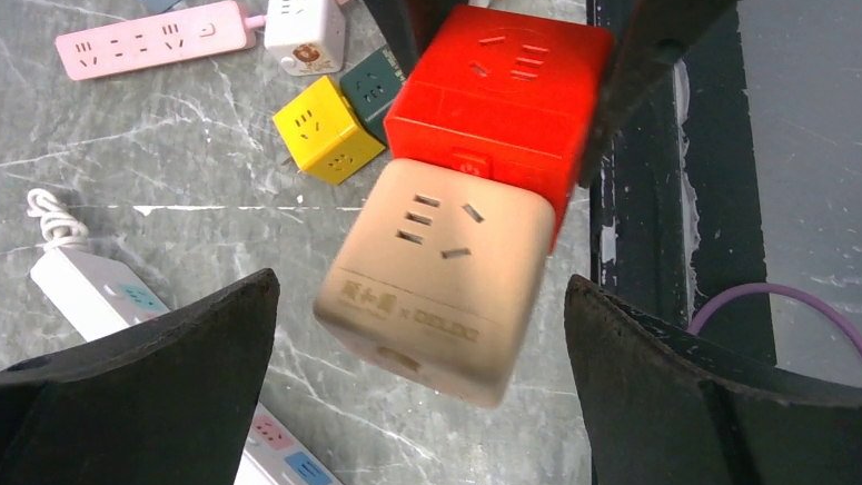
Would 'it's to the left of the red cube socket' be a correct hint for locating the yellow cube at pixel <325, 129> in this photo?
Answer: yes
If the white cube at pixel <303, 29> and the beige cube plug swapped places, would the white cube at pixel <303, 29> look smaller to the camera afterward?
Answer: no
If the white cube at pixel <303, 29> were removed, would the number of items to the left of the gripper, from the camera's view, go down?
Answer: yes
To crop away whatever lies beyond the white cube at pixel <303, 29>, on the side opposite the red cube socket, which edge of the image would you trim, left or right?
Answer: left
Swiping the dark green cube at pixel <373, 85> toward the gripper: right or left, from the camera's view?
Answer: right
